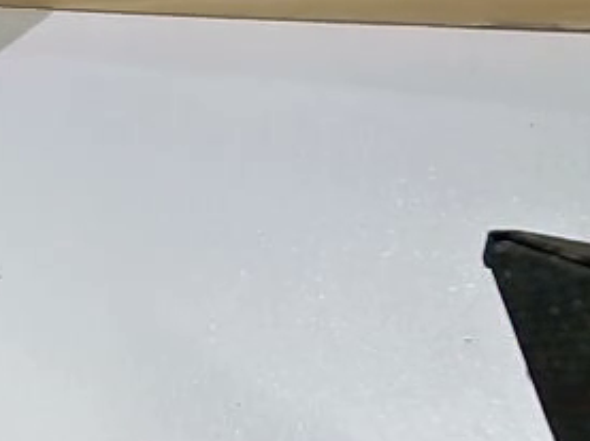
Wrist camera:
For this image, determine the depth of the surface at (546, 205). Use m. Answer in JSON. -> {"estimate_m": 0.138}
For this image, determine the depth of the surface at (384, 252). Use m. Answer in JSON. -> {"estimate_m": 0.145}
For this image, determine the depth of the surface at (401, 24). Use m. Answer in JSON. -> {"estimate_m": 0.179}
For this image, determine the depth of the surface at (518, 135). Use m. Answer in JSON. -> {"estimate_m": 0.148}
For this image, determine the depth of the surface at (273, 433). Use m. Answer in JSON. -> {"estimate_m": 0.133}
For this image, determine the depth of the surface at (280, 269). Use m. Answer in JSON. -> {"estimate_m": 0.153}
